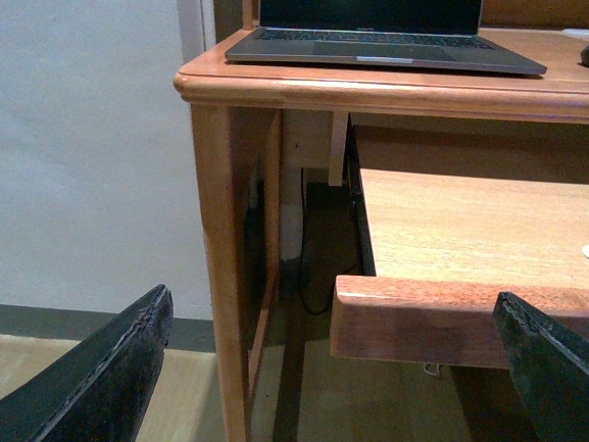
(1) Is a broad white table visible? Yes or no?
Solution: No.
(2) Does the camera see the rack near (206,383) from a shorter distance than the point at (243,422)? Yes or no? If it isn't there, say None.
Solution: None
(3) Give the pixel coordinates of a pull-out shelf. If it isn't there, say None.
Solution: (450,223)
